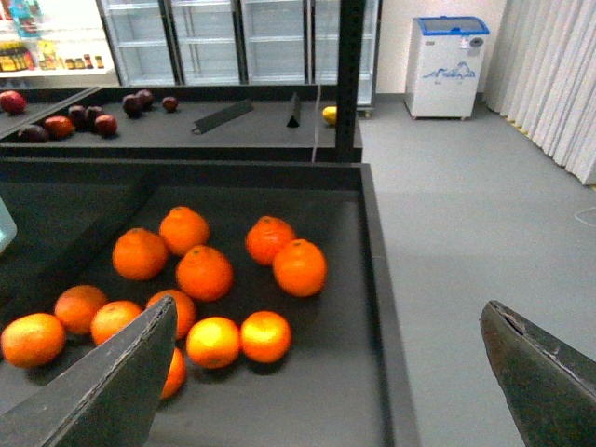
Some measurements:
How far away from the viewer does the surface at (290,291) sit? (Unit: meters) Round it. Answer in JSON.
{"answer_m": 0.61}
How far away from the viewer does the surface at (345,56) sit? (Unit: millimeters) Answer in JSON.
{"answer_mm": 954}
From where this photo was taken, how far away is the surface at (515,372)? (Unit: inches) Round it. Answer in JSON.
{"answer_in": 3}
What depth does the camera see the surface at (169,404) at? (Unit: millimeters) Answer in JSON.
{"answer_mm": 469}
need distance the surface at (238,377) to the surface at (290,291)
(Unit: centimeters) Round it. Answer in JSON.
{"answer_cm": 16}
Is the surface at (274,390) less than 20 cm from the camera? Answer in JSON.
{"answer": false}
